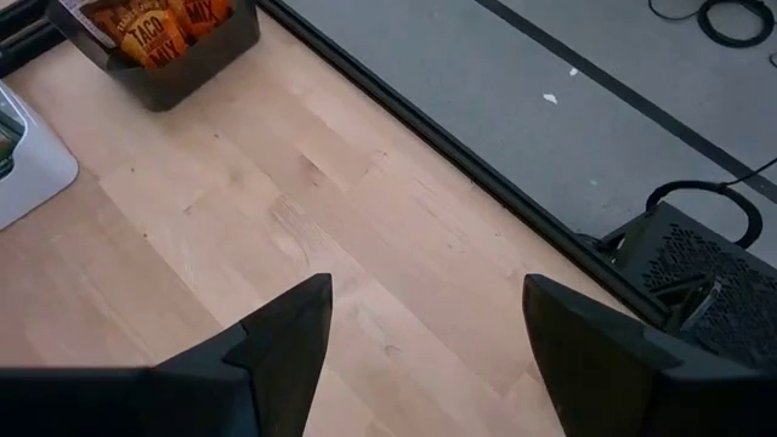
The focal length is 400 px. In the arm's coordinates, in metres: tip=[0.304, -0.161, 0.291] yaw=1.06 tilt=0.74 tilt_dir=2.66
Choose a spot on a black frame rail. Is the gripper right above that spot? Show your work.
Black frame rail: pixel (486, 182)
Where the gripper would land: (409, 353)
Error right in the picture ≈ 0.088 m
Error up in the picture ≈ 0.180 m
Picture right, in the arm's axes = (cos(yaw), sin(yaw)) = (cos(1.06), sin(1.06)) = (0.489, 0.872)
Picture up, in the arm's axes = (-sin(yaw), cos(yaw)) = (-0.872, 0.489)
Move = error right × picture right + error up × picture up = 0.088 × (0.489, 0.872) + 0.180 × (-0.872, 0.489) = (-0.114, 0.165) m
Goal = tip + move = (0.304, -0.161) + (-0.114, 0.165) = (0.190, 0.004) m
Length of the move = √((-0.114)² + 0.165²) = 0.201 m
Lined up (within 0.02 m)? 0.201 ≥ 0.02, so no
